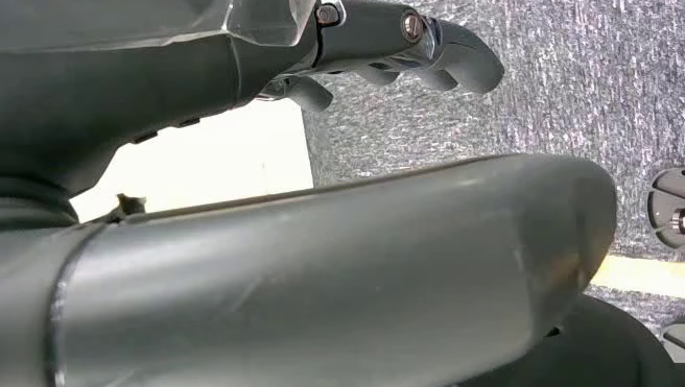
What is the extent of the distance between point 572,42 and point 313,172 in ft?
2.165

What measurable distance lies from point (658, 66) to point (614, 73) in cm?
4.7

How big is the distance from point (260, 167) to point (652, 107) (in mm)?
765

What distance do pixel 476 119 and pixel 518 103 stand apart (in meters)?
0.075

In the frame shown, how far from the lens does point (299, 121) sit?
1.077 metres

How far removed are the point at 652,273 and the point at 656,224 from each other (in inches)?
2.68

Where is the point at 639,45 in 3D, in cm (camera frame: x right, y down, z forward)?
(33.4, -16.7, 48.3)

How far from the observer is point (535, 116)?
23.82 inches

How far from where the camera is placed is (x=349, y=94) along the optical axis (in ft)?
3.019

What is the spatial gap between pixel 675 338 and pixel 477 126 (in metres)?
0.378

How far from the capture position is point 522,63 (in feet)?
1.982

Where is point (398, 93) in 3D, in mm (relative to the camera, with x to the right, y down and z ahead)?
(101, -179, 806)

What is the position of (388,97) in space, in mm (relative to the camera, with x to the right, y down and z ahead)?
(87, -176, 827)

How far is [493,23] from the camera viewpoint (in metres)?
0.630

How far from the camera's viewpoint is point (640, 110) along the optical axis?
0.493m

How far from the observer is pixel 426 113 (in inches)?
29.96

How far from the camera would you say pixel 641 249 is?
521mm

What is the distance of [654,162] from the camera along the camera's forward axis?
49.1cm
